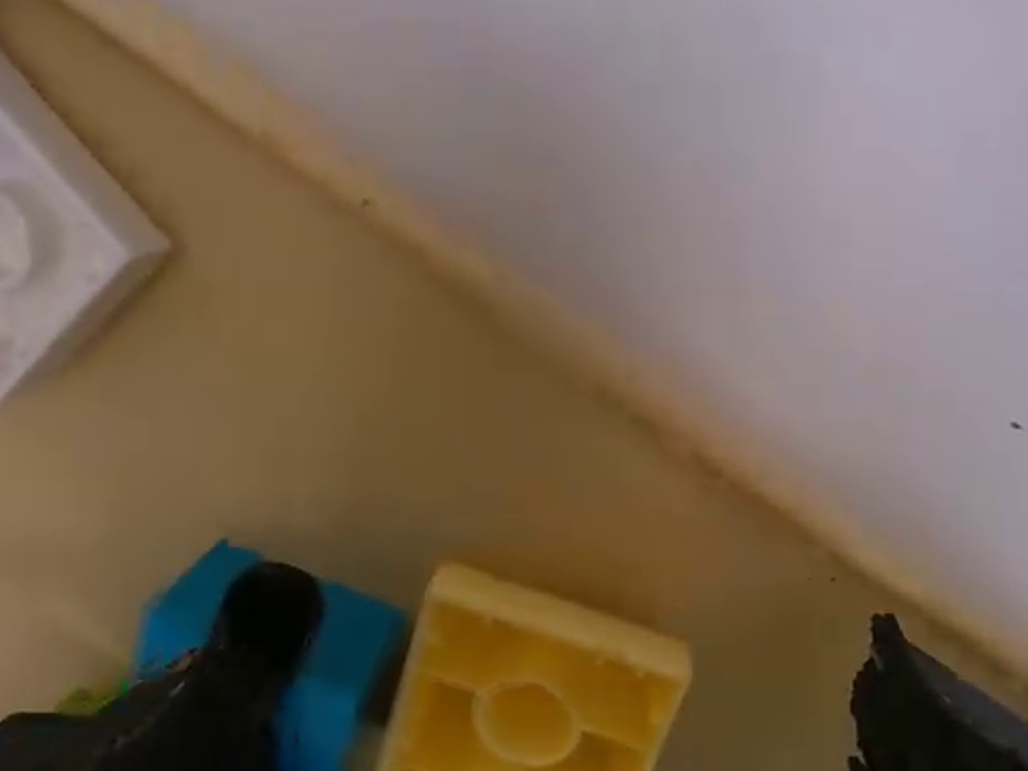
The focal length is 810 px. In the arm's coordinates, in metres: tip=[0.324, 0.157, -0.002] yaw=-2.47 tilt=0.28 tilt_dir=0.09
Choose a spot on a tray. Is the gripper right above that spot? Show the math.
Tray: at (384, 454)
Where the gripper would land: (561, 647)
Error right in the image: about -0.030 m
Error up in the image: about 0.017 m
Image right, in the arm's axes = (cos(yaw), sin(yaw)) = (cos(-2.47), sin(-2.47)) = (-0.783, -0.622)
Image up, in the arm's axes = (-sin(yaw), cos(yaw)) = (0.622, -0.783)
Move = error right * image right + error up * image up = -0.030 * (-0.783, -0.622) + 0.017 * (0.622, -0.783) = (0.034, 0.005) m
Goal = tip + move = (0.324, 0.157) + (0.034, 0.005) = (0.358, 0.162) m
Length of the move = sqrt(0.034^2 + 0.005^2) = 0.034 m
Lined up (within 0.02 m)? 0.034 >= 0.02, so no
